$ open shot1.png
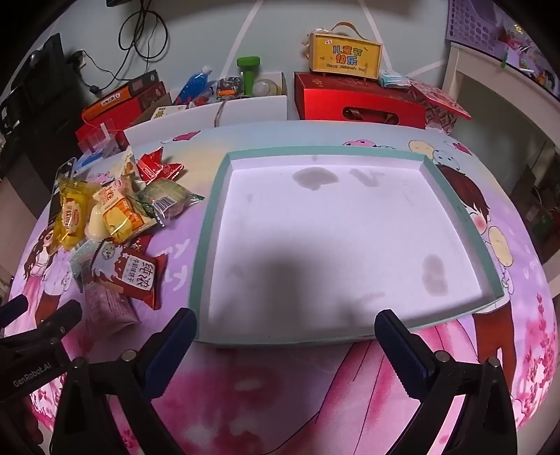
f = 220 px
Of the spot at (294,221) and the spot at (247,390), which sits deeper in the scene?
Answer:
the spot at (294,221)
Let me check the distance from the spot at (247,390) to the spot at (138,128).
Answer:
22.2 inches
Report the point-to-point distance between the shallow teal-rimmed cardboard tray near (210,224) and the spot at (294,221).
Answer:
3.4 inches
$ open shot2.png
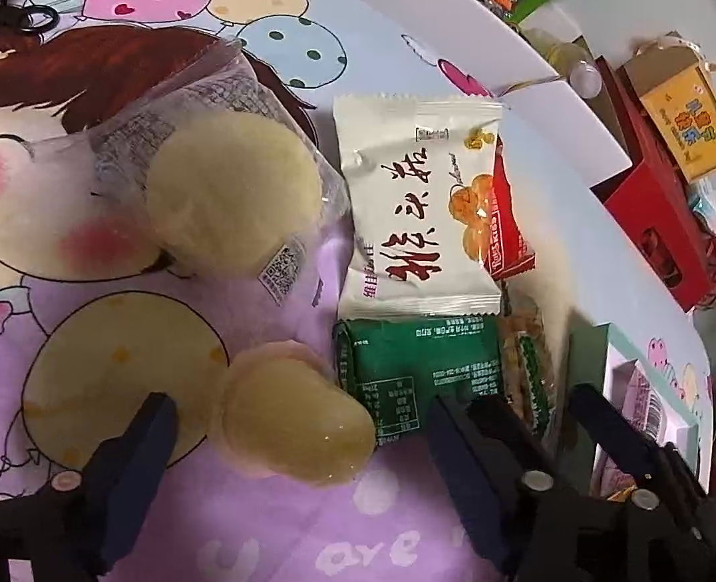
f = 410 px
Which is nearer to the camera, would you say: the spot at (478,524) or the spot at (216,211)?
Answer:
the spot at (478,524)
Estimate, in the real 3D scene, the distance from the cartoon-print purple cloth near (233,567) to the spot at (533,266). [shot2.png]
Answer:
7.7 inches
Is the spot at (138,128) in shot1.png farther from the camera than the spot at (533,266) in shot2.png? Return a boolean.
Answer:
true
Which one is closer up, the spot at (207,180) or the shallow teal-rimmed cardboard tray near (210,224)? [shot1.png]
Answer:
the shallow teal-rimmed cardboard tray near (210,224)
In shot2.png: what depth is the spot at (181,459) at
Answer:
4.4 inches
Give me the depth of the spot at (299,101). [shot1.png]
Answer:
18.2 inches
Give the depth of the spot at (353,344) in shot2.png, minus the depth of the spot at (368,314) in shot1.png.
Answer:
-1.2 inches
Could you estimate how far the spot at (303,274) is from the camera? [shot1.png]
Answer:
7.5 inches
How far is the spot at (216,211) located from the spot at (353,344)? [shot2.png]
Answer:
2.4 inches
